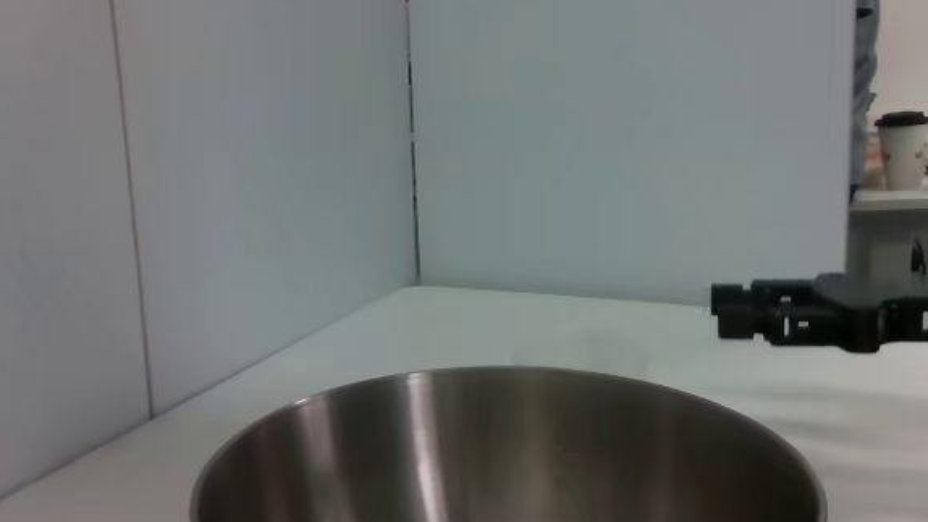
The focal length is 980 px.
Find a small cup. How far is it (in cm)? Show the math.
Location: (899, 151)
Opposite edges: (901, 112), (901, 189)
Span in pixels = 189 - 112 = 77 px
Real span ≈ 12.9 cm
Distance from the camera = focal length · real span / span in pixels = 980 · 12.9 / 77 = 164.2 cm
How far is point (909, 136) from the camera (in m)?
1.635
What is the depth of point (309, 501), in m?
0.412
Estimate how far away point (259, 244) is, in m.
0.760
